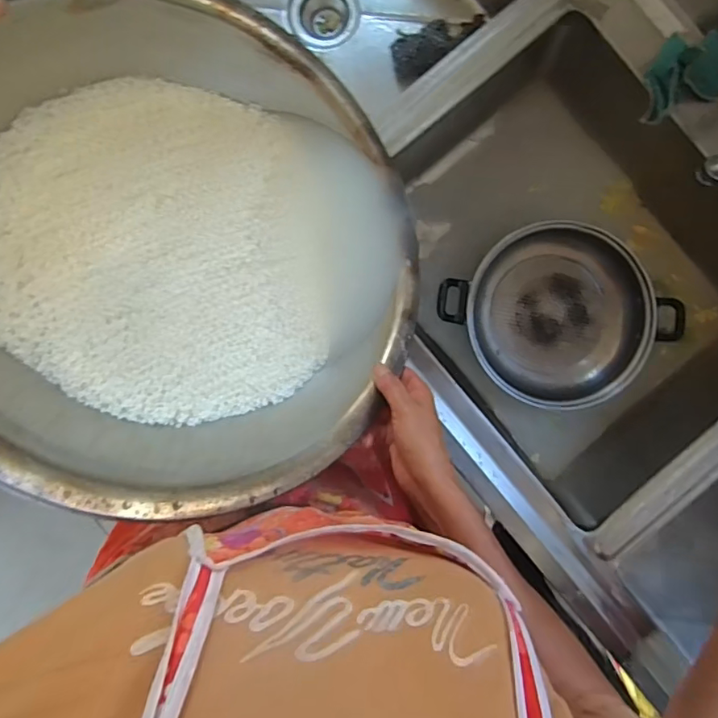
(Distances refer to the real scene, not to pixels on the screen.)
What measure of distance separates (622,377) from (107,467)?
24.36 inches

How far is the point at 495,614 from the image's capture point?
0.947ft

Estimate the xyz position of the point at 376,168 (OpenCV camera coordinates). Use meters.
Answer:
(0.020, -0.199, 0.518)

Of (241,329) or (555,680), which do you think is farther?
(241,329)

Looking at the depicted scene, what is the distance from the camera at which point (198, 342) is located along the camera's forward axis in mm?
507

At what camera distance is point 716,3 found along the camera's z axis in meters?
0.483

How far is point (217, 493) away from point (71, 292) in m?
0.213

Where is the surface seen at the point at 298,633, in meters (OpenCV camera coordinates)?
(-0.025, 0.123, 0.260)

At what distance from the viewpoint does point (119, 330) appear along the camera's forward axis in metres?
0.477

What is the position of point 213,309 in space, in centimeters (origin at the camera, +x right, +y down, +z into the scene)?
(-13.5, -5.0, 51.3)

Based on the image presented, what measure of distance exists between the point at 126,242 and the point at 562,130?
594 millimetres

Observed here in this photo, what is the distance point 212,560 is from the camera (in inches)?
11.10

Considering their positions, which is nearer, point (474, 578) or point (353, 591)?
point (353, 591)

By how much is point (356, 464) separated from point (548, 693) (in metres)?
0.364

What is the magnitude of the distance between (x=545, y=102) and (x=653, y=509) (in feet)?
1.857

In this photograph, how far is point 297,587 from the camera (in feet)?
0.925

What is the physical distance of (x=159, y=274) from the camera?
49.0cm

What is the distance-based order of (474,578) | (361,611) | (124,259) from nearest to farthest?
(361,611) < (474,578) < (124,259)

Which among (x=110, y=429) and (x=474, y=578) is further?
(x=110, y=429)

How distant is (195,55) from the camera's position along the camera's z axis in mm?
462

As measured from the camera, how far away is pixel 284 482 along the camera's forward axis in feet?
1.404

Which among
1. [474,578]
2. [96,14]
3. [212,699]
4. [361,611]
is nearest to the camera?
[212,699]

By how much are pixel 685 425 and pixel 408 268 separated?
0.405 meters
